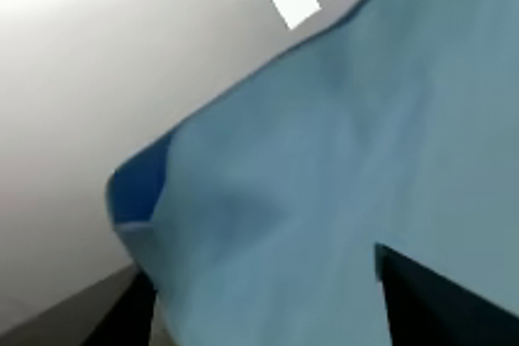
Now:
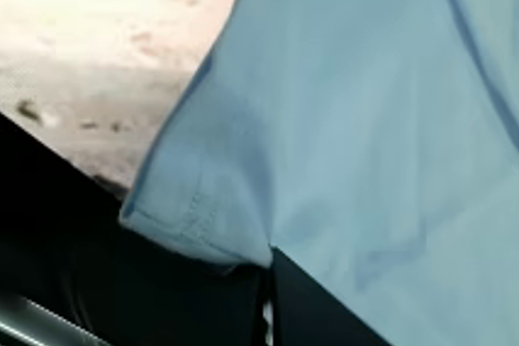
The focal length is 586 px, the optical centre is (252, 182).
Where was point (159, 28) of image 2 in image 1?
out of view
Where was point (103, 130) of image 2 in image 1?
out of view
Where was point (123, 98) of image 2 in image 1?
out of view
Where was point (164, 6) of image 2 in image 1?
out of view
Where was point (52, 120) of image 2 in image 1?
out of view
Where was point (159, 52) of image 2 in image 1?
out of view
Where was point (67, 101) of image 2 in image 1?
out of view
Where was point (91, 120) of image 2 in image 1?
out of view
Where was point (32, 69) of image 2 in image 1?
out of view
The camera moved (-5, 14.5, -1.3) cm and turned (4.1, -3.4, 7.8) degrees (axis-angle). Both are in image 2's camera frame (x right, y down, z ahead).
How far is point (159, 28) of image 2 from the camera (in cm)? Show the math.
In image 1: out of view, so can't triangulate
Depth: about 18.8 cm
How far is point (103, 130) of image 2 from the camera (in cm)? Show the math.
In image 1: out of view, so can't triangulate
Depth: about 19.1 cm
